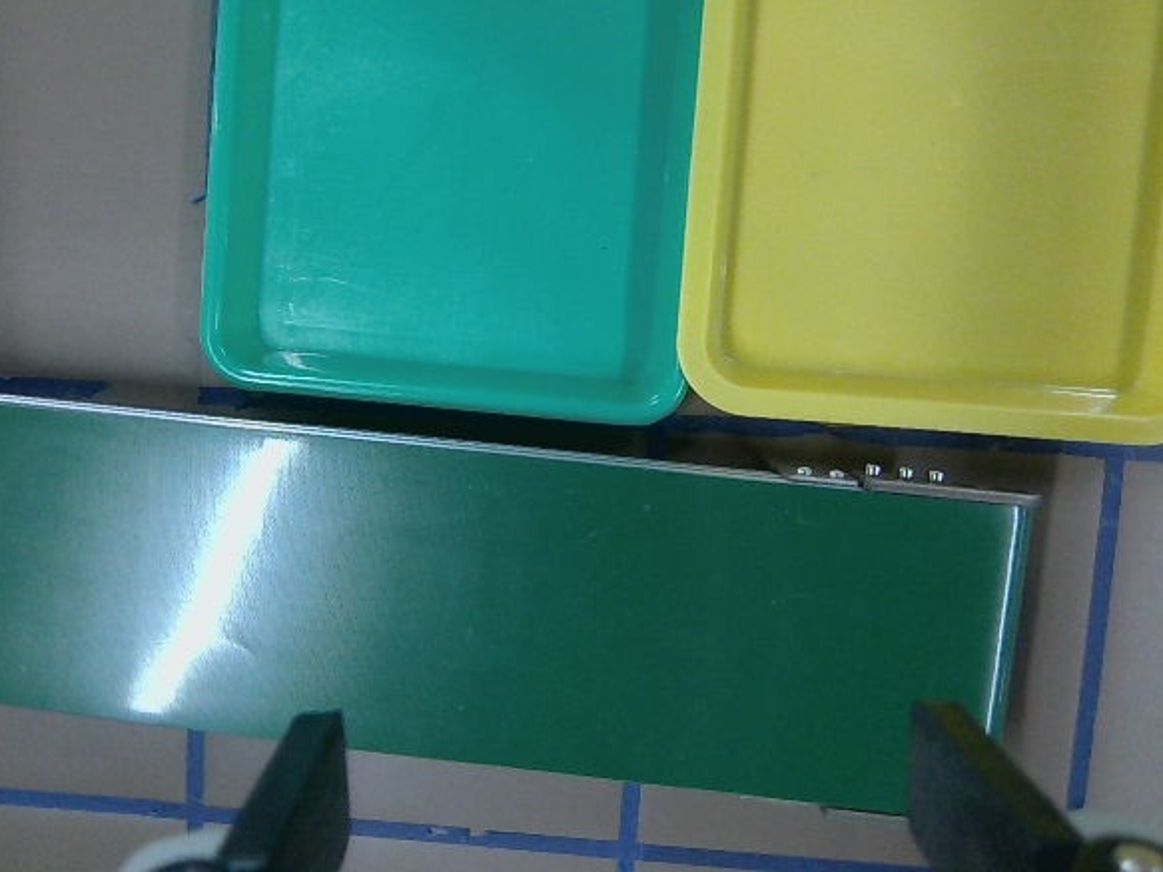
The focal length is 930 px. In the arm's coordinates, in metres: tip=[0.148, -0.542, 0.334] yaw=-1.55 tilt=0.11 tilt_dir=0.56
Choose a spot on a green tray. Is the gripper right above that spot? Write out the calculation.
Green tray: at (453, 118)
Spot straight below the gripper: (616, 511)
Gap right in the picture ~ -0.080 m
Gap up in the picture ~ 0.198 m
Picture right, in the arm's axes = (cos(yaw), sin(yaw)) = (cos(-1.55), sin(-1.55)) = (0.021, -1.000)
Picture up, in the arm's axes = (-sin(yaw), cos(yaw)) = (1.000, 0.021)
Move = gap right * picture right + gap up * picture up = -0.080 * (0.021, -1.000) + 0.198 * (1.000, 0.021) = (0.196, 0.084) m
Target = tip + move = (0.148, -0.542) + (0.196, 0.084) = (0.344, -0.458) m
Distance to move = sqrt(0.196**2 + 0.084**2) = 0.213 m
Lined up (within 0.02 m)? 0.213 >= 0.02, so no
